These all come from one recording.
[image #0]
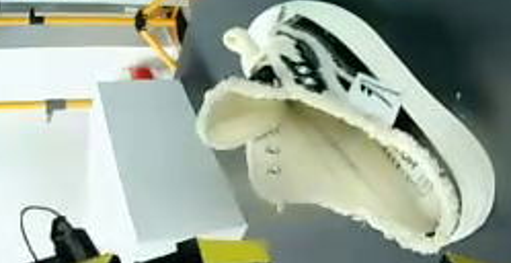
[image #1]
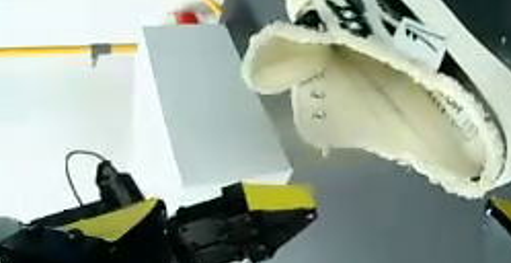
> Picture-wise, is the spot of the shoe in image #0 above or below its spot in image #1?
Below
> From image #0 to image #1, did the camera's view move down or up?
Down
